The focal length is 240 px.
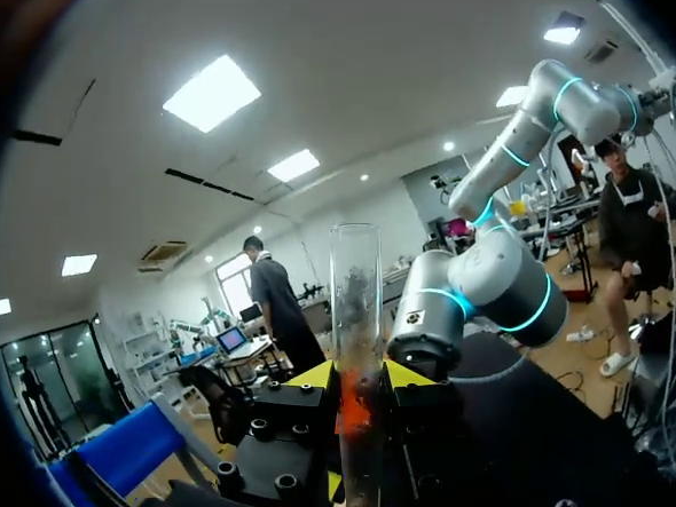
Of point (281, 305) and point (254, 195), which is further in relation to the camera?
point (254, 195)

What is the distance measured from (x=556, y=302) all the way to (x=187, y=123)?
2260mm

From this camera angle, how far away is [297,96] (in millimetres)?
1834

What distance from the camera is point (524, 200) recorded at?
3136 millimetres

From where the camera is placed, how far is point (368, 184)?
16.387 ft

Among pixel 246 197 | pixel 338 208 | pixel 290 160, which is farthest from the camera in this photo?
pixel 338 208

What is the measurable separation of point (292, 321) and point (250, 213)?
9.464ft

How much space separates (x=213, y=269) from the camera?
5865 mm

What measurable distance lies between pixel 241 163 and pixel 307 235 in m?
3.083

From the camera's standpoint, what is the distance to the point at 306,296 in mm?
4523

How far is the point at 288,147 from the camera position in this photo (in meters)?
2.631

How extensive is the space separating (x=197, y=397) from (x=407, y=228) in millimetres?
5378

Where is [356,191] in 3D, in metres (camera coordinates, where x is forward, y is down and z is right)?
(5.108, -1.332, 0.392)

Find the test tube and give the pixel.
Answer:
(355,287)

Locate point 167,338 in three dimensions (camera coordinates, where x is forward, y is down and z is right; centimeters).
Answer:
(375.2, 158.1, -343.0)

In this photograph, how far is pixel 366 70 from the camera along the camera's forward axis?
1746 millimetres

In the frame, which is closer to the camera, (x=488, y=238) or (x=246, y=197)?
(x=488, y=238)

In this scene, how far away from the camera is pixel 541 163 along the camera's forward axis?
4202 millimetres
